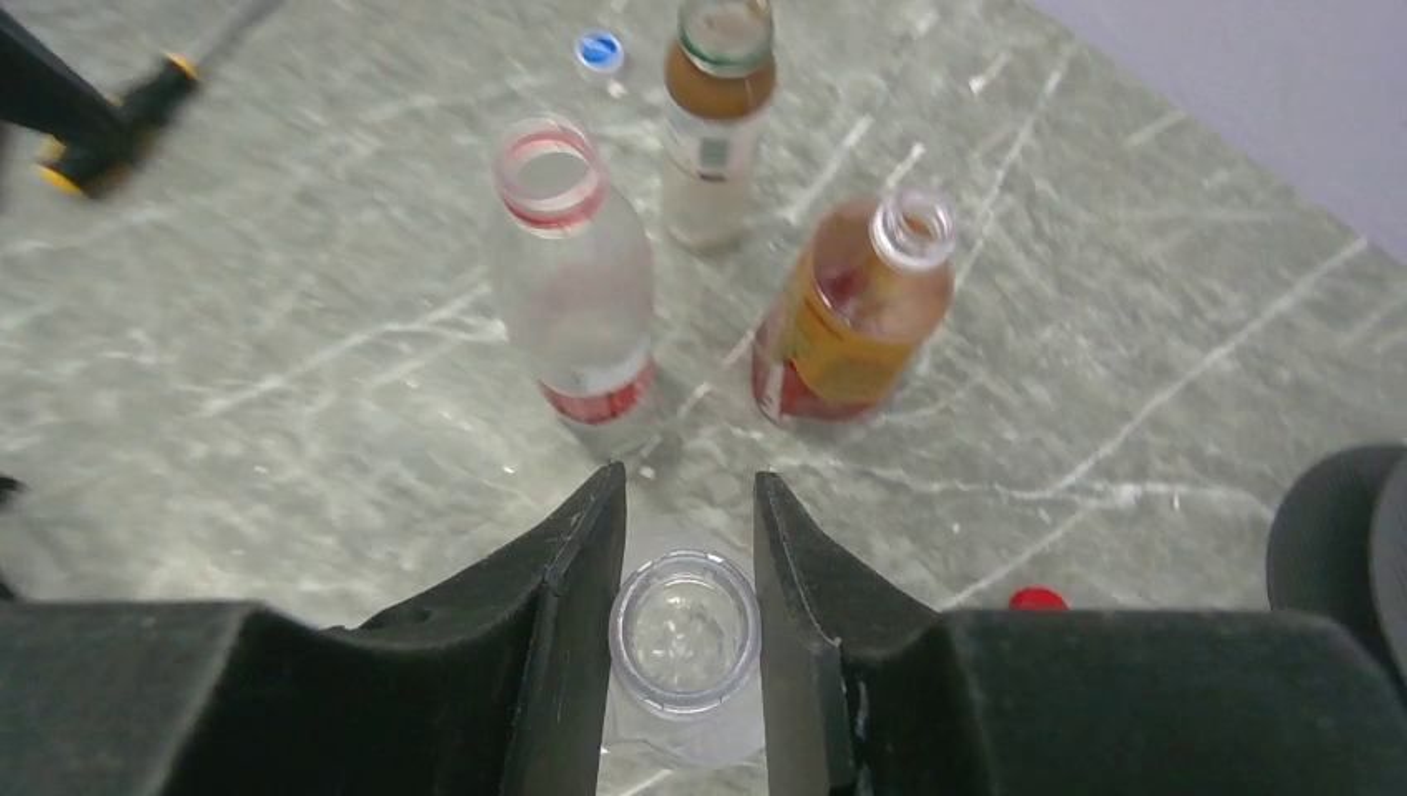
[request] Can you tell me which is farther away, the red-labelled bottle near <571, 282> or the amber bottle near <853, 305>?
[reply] the amber bottle
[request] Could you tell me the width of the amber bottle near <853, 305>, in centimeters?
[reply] 6.3 cm
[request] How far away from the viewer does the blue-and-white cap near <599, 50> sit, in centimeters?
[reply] 47.2 cm
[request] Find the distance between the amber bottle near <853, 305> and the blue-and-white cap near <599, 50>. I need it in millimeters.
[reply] 296 mm
